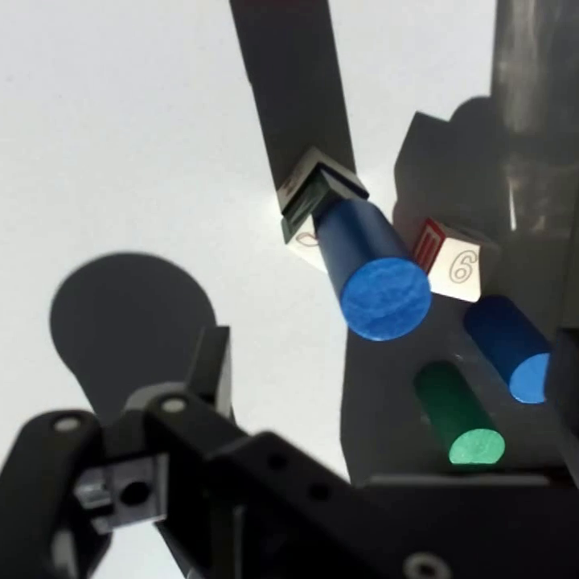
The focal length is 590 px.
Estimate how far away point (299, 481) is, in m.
0.087
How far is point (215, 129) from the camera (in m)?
0.275
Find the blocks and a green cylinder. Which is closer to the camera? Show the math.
Blocks: pixel (310, 198), depth ≈ 24.8 cm
Green cylinder: pixel (459, 413), depth ≈ 30.5 cm
Depths: 24.8 < 30.5
Answer: blocks
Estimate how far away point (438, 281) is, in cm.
28.7
